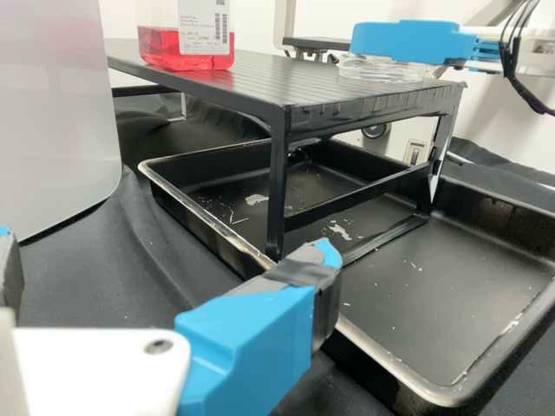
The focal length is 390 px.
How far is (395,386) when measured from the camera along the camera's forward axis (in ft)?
0.692

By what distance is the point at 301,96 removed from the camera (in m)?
0.270

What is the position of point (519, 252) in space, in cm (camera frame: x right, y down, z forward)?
(24.7, 4.3, 39.7)

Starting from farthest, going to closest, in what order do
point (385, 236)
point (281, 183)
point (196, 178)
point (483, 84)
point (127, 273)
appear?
1. point (483, 84)
2. point (196, 178)
3. point (385, 236)
4. point (127, 273)
5. point (281, 183)

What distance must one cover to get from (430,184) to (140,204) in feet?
1.039

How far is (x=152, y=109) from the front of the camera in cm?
86.9

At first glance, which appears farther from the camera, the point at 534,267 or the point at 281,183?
the point at 534,267

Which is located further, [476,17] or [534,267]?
[476,17]

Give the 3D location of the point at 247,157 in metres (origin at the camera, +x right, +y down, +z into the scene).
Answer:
(-0.039, -0.073, 0.536)

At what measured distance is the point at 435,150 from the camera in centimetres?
42.3

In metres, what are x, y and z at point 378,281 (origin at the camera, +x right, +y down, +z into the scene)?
(0.091, 0.063, 0.342)

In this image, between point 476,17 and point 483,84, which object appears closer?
point 476,17

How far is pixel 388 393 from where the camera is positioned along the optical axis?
22.0 centimetres

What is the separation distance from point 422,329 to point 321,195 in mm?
240

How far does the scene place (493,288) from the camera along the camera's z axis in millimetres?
343

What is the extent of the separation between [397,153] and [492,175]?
0.143 meters

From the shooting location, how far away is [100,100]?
1.301 feet

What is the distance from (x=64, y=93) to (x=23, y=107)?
0.041 metres

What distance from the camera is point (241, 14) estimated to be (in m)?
1.001

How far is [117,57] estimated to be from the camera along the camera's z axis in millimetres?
429

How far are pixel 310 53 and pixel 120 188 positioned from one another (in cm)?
38.7

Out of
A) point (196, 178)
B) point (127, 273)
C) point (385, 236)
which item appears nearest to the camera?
point (127, 273)

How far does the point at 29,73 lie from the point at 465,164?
0.601m
